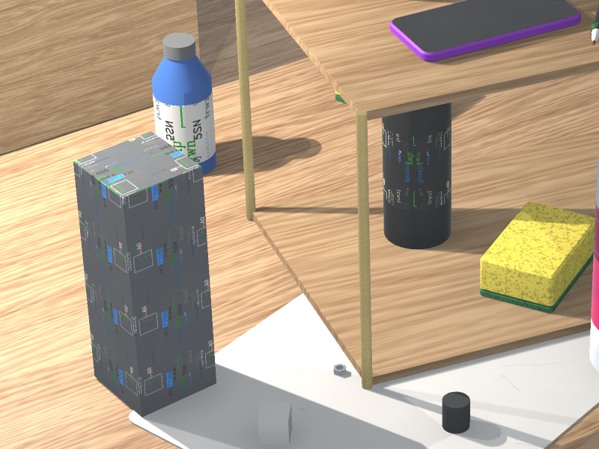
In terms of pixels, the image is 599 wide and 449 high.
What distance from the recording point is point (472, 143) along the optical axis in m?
2.213

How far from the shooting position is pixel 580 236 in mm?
1980

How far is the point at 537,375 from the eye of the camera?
1.892 metres

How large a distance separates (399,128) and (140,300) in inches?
12.11

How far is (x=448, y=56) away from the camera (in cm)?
181.5

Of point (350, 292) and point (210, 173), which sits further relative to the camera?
point (210, 173)

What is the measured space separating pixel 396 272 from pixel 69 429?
334 millimetres

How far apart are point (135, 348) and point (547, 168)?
0.507 metres

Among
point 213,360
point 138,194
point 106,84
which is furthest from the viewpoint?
point 106,84

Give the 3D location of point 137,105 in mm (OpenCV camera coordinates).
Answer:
(-248, -182, 3553)

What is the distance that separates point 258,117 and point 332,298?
1.109 feet

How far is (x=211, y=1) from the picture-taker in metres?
3.867

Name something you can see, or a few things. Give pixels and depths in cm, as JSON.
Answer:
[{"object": "sponge", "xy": [537, 257], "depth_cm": 195.5}, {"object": "box", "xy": [146, 272], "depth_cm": 179.6}]

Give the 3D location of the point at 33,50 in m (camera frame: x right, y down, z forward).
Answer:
(-0.391, -0.256, 3.406)

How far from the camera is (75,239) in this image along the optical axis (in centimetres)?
209.3

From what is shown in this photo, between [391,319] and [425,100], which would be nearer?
[425,100]

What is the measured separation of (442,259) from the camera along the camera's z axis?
2.027 metres

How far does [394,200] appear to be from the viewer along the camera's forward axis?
2025mm
